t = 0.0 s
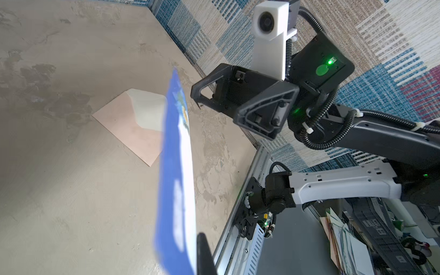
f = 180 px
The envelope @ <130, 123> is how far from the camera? It's roughly 40.6 cm from the lens.
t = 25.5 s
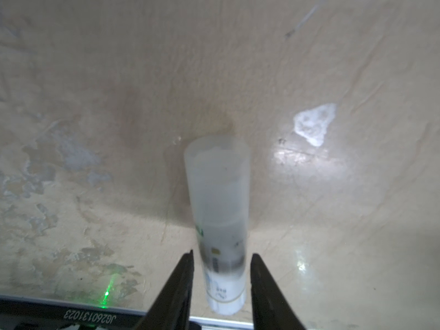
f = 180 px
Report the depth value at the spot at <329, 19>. Its depth is about 5.9 cm.
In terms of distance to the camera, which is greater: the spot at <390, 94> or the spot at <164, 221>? The spot at <164, 221> is the more distant one.
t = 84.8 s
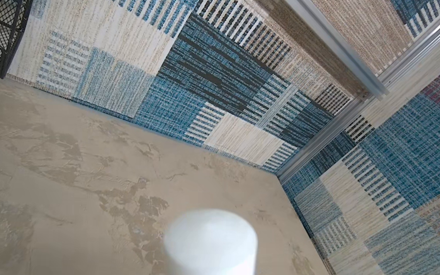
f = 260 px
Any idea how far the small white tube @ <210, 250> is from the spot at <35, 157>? About 40.9 cm apart.
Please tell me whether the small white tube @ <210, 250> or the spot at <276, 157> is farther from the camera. The spot at <276, 157> is farther.
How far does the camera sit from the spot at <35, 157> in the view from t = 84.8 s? The spot at <35, 157> in the view from t = 84.8 s sits about 36.5 cm away.
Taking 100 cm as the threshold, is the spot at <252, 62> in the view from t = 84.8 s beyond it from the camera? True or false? false
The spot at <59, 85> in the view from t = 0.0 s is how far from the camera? It's roughly 33.0 cm from the lens.
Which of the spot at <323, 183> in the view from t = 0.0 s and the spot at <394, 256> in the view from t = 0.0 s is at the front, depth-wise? The spot at <323, 183> in the view from t = 0.0 s is in front.
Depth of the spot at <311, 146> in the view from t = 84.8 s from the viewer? 87.6 cm or so.
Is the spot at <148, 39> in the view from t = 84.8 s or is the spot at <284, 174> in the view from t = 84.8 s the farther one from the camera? The spot at <284, 174> in the view from t = 84.8 s lies farther out.
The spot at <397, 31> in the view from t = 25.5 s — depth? It's 6.0 cm away.
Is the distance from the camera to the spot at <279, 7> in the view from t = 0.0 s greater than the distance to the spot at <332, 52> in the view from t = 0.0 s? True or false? false
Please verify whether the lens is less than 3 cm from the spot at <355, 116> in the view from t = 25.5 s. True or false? false
